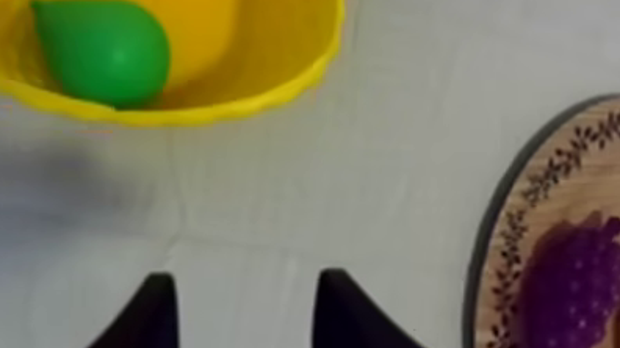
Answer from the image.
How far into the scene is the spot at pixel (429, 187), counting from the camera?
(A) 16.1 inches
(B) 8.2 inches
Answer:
(A)
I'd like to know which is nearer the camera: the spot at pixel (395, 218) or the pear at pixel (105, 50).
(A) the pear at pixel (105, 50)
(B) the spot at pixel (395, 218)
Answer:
(A)
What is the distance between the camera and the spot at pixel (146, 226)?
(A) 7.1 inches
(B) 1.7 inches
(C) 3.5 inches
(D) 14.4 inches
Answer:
(D)
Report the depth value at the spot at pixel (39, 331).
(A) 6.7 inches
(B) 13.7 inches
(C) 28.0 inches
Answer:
(B)
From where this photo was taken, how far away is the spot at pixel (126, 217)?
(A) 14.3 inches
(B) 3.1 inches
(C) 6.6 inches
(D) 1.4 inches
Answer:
(A)
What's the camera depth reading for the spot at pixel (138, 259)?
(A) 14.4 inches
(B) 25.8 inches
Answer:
(A)
